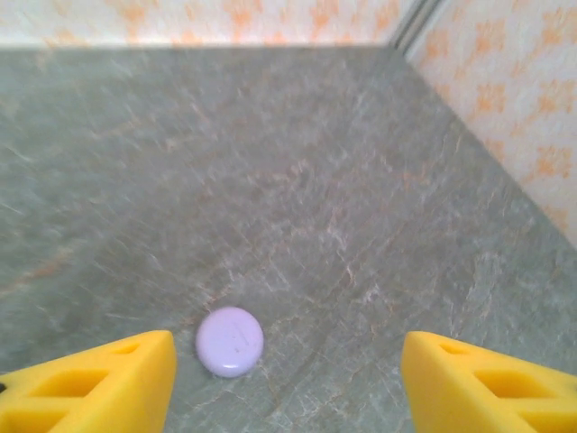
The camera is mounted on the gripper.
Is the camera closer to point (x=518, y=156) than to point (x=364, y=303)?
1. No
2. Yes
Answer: 1.
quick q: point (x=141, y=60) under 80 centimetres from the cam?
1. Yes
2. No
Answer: 1.
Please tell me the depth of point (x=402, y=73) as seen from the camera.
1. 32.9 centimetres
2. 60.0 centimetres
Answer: 2.
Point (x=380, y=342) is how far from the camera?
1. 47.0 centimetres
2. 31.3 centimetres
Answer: 2.
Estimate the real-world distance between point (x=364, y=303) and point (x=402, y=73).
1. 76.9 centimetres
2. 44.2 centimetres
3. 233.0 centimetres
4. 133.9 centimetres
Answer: 2.
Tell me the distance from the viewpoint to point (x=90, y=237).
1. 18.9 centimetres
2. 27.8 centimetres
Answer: 2.
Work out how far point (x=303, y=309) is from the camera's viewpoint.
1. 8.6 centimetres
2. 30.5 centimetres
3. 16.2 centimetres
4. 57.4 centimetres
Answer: 2.
